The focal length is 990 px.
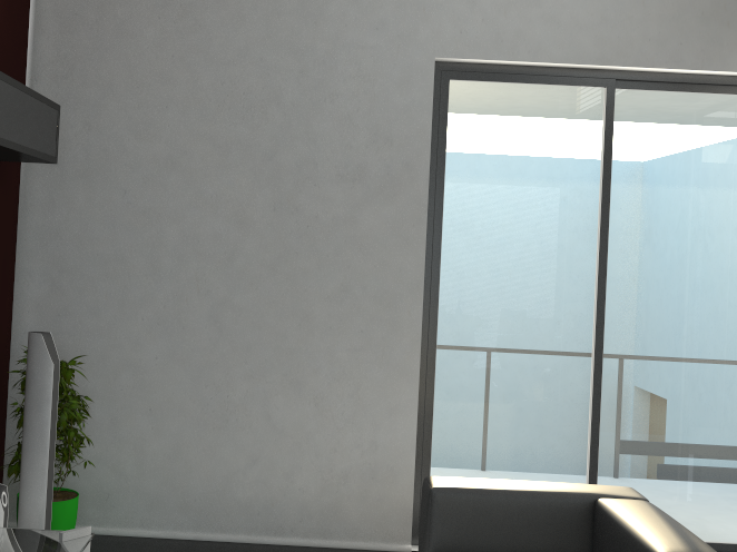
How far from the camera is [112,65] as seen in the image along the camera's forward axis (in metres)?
5.31

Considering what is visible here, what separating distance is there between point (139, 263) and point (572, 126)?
99.4 inches

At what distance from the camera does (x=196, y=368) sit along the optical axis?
17.7 ft

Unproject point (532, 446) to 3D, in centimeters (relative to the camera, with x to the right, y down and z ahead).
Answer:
(91, 94, 562)

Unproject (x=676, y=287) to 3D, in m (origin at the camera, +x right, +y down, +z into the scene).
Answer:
(1.71, 0.06, 5.67)

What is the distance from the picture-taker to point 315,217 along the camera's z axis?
5.41m

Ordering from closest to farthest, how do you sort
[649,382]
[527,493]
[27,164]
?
[527,493], [27,164], [649,382]

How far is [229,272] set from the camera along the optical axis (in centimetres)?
539

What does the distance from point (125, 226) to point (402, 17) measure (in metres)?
1.91

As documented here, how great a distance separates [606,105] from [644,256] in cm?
87

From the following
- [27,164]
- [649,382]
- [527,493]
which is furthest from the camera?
[649,382]

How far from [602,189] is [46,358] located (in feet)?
10.3

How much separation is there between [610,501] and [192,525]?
2377mm

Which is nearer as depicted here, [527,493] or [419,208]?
[527,493]

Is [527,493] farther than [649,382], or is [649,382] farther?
[649,382]

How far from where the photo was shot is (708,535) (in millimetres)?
5722

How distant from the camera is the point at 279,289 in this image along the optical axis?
5.41 meters

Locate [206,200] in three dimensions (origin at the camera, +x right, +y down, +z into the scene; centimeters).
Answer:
(-89, -41, 537)

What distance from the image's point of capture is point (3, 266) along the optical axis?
5108 millimetres

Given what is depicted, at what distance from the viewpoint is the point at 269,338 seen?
17.8 feet

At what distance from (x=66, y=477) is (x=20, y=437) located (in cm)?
50

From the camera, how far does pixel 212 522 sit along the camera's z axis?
5422 millimetres
